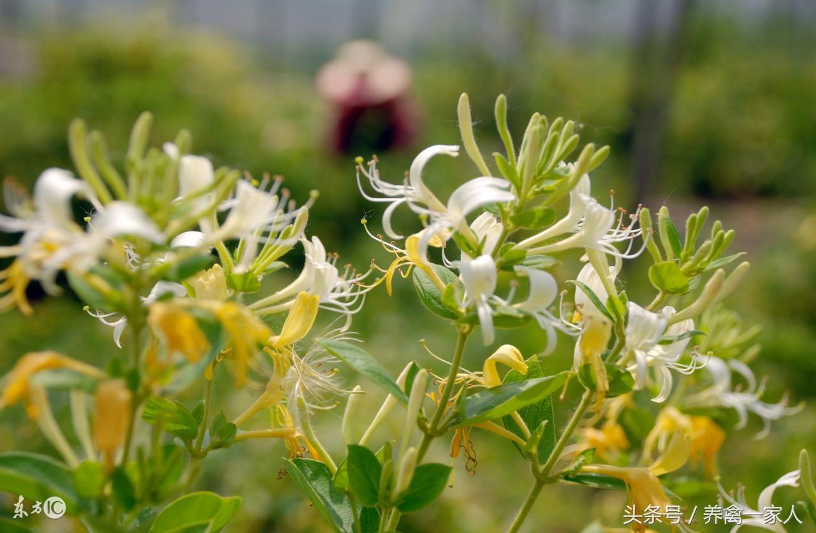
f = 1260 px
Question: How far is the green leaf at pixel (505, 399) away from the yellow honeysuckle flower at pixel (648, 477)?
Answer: 2.6 in

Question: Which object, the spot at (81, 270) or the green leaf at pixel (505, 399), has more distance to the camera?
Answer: The green leaf at pixel (505, 399)

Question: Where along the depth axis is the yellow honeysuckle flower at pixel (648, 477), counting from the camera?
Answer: 17.0 in

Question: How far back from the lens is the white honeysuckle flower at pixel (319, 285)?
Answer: 16.8 in

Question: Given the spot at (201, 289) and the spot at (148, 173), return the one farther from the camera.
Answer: The spot at (201, 289)

